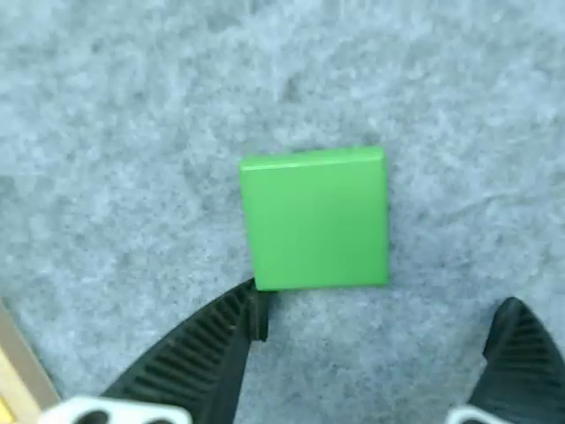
[INFO] measured depth of the green square at (313, 219): 97 mm
[INFO] the spot at (536, 170) range from camera: 100 mm
[INFO] the spot at (553, 265) observed depth: 108 mm
[INFO] the spot at (197, 334) vs the spot at (470, 384) nearer camera: the spot at (197, 334)
[INFO] the spot at (109, 25) range from camera: 92 mm
